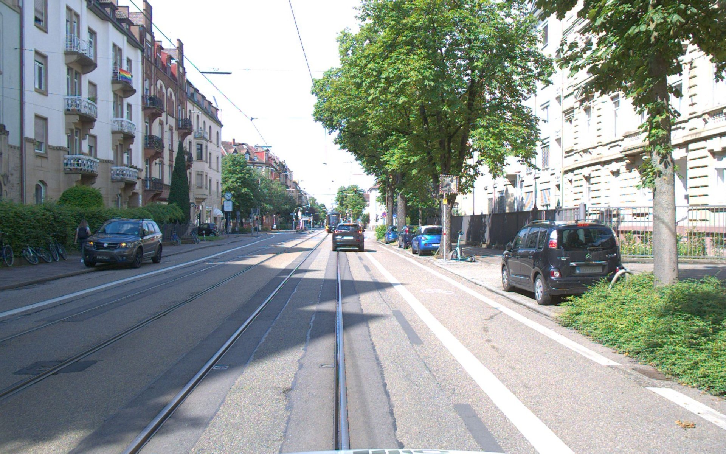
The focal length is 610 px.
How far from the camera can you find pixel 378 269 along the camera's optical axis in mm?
21240

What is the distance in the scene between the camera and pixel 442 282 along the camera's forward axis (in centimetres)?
1708

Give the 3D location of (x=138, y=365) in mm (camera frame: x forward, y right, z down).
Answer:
(6701, -2530, 1488)

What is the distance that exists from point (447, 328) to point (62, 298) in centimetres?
880

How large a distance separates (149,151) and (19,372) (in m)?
50.8

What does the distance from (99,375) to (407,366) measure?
3220 millimetres

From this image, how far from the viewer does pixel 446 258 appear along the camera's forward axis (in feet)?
85.9

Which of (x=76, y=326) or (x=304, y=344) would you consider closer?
(x=304, y=344)

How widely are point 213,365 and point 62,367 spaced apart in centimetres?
165

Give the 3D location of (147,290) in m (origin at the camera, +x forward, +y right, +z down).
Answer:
(14.46, -5.24, 1.51)

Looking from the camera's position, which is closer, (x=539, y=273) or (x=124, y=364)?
(x=124, y=364)

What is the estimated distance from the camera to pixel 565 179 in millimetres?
39966

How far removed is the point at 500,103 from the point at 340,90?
7.60m

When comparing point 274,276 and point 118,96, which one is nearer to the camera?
point 274,276

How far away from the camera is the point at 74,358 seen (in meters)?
6.99

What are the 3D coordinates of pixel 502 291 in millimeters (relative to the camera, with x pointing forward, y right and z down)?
(14747, 3218, 1573)

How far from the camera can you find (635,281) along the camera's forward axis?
10149mm

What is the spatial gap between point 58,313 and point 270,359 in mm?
5848

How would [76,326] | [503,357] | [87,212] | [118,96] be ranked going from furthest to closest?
[118,96] > [87,212] > [76,326] > [503,357]

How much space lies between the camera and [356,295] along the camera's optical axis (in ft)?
43.5

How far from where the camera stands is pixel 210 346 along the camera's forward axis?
25.4ft

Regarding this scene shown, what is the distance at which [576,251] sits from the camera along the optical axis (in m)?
11.9

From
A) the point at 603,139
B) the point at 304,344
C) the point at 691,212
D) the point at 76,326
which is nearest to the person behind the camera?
the point at 304,344
